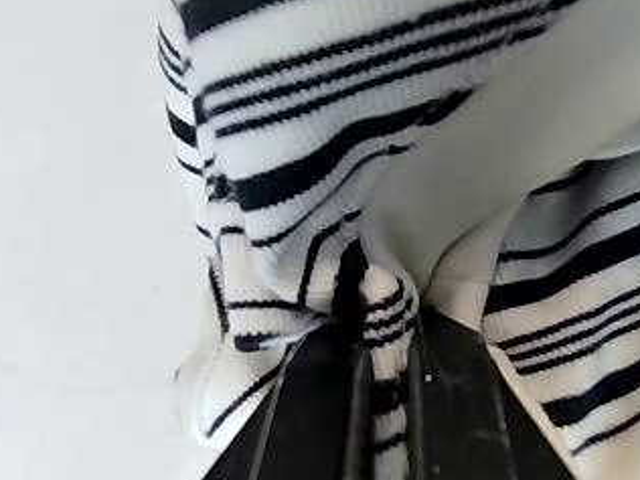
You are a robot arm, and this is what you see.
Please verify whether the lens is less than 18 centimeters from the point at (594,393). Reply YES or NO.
YES
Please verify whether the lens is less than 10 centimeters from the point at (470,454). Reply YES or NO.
YES
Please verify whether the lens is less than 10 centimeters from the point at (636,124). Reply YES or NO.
YES
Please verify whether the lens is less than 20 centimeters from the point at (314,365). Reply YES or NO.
YES
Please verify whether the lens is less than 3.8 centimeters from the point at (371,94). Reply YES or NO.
NO
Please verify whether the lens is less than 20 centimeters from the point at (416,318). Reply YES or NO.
YES
